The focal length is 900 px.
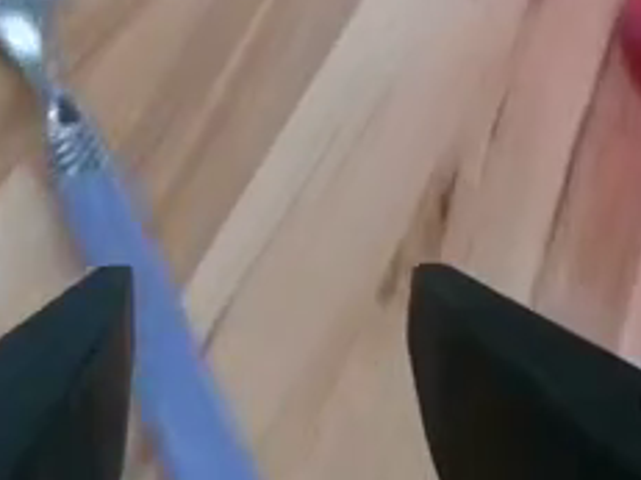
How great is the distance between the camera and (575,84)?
0.996ft

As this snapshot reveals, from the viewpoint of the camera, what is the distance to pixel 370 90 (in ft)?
0.785

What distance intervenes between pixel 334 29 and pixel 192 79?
51mm

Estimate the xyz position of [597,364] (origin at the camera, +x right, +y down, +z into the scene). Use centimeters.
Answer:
(2.3, 1.0, 8.2)

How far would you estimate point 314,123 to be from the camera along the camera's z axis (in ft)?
0.734

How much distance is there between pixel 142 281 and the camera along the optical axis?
0.594 ft

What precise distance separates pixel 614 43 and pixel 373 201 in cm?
14.3

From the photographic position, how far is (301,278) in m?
0.212

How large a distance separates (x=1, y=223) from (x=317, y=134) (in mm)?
87

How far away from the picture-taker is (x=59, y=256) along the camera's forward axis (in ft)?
0.565

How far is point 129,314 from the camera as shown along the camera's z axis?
102 mm

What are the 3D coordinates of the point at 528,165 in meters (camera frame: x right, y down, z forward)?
(0.061, -0.023, 0.279)

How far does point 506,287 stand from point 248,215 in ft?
0.292

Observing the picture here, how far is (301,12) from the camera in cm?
22.8

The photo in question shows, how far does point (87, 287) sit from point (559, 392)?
48 mm

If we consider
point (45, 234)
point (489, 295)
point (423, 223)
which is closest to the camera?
point (489, 295)

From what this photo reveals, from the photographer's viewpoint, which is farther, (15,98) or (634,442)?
(15,98)

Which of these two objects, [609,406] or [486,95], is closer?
[609,406]

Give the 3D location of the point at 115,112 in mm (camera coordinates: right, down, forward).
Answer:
(-44, -27, 186)

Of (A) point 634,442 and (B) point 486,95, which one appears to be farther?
(B) point 486,95

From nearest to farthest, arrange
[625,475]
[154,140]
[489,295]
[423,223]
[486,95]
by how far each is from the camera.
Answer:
[625,475] < [489,295] < [154,140] < [423,223] < [486,95]

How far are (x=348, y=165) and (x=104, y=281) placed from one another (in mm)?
137

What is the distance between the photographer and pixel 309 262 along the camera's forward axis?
0.214 meters
